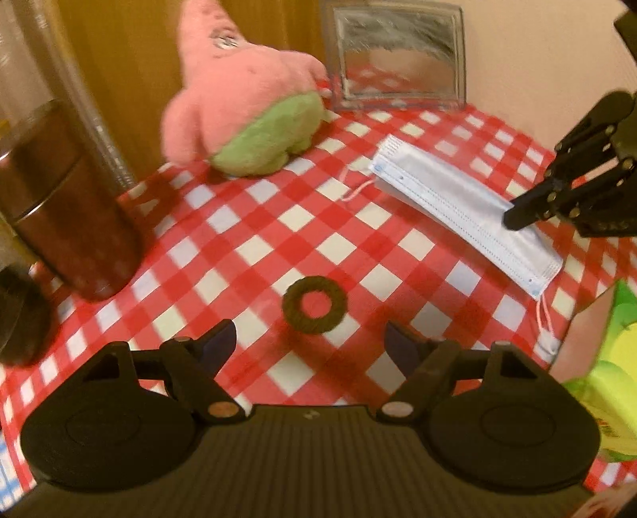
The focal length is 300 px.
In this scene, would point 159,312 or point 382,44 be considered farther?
point 382,44

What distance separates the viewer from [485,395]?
5.6 centimetres

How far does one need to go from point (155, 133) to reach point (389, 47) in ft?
1.136

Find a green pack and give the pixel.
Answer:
(613, 378)

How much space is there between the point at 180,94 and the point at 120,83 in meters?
0.107

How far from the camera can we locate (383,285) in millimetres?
246

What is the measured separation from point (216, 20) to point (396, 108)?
284 millimetres

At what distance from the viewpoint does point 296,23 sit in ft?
1.208

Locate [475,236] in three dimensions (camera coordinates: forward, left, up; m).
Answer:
(0.197, -0.123, 0.011)

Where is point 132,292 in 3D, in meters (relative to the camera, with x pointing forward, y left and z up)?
(0.263, 0.182, -0.041)

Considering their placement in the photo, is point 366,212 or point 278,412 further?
point 366,212

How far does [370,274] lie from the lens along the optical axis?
9.95 inches

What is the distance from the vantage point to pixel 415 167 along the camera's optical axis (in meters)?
0.202

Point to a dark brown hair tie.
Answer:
(314, 305)

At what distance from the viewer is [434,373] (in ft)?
0.234

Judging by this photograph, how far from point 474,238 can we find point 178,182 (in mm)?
334

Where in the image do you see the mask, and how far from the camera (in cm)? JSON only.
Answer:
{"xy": [450, 195], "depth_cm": 19.8}

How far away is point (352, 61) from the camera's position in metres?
0.350

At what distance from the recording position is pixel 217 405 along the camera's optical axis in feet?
0.199

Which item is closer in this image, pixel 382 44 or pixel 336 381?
pixel 336 381
